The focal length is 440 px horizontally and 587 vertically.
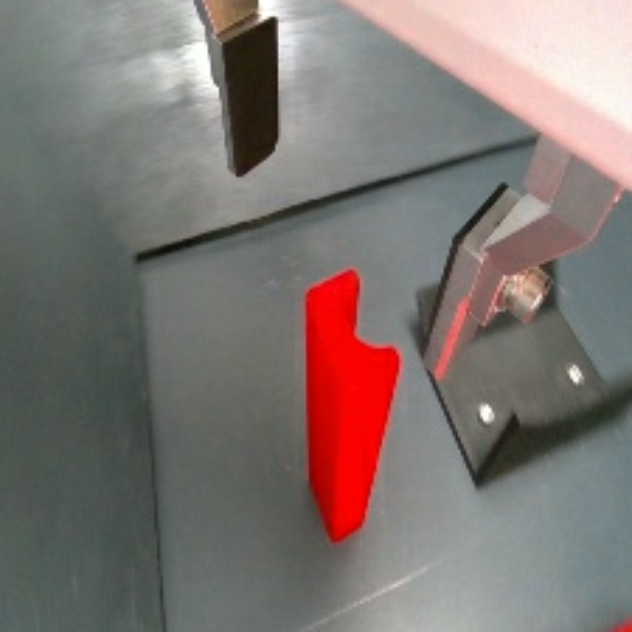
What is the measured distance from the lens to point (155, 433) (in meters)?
0.31

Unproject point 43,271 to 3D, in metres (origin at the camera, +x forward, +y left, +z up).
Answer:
(0.293, 0.185, 0.023)

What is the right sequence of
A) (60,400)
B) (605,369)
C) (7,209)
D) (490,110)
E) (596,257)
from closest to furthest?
(60,400) → (7,209) → (605,369) → (596,257) → (490,110)

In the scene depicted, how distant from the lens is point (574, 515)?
11.35 inches

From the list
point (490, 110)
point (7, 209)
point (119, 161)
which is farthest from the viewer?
point (490, 110)

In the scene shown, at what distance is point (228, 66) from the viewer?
125 millimetres

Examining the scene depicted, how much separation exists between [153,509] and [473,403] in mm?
226

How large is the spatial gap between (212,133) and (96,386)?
188 millimetres

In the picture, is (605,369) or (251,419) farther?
(605,369)

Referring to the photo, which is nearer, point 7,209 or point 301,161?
point 7,209

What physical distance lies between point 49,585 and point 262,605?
11.6 cm

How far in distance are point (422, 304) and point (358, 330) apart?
0.06 metres

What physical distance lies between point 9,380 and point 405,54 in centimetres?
37.1

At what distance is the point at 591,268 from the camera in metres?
0.39

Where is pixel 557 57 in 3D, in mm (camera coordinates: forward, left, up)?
(62, -34, 27)

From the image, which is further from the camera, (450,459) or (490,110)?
(490,110)

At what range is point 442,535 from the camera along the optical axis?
0.924 ft

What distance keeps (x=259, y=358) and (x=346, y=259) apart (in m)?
0.10

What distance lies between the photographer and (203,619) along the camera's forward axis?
0.26 meters

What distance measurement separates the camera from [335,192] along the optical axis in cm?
40.9

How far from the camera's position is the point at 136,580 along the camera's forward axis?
0.25 m

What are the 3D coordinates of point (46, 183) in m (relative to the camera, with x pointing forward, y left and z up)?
(0.331, 0.206, 0.076)

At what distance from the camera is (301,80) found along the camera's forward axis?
15.43 inches
